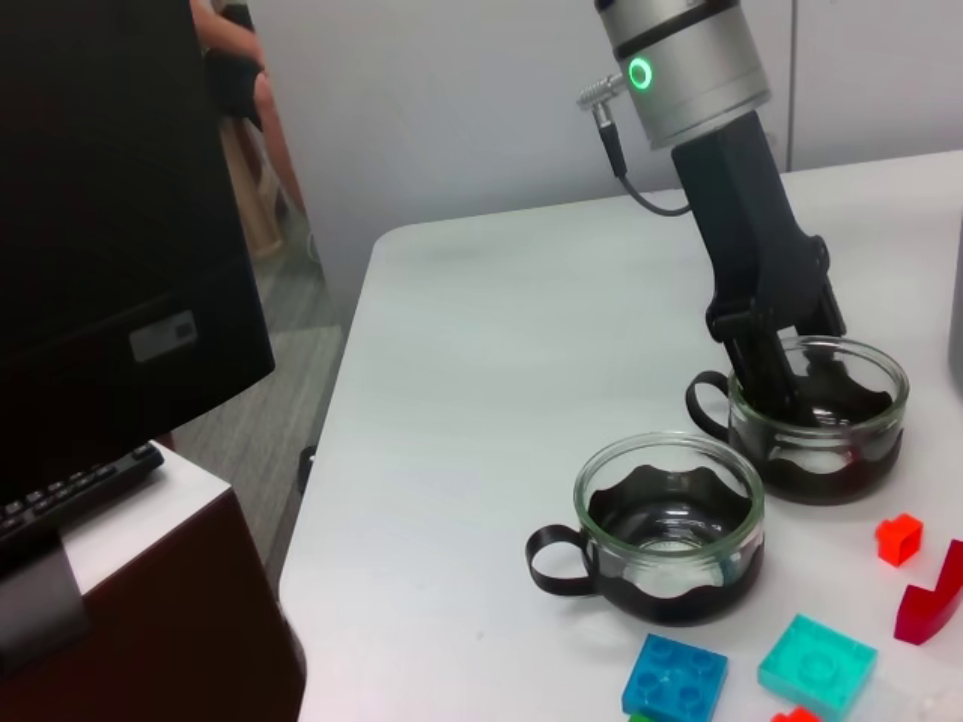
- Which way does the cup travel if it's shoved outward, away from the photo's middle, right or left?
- right
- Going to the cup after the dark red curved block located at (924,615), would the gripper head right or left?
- left
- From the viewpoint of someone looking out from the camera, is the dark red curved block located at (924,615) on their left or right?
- right
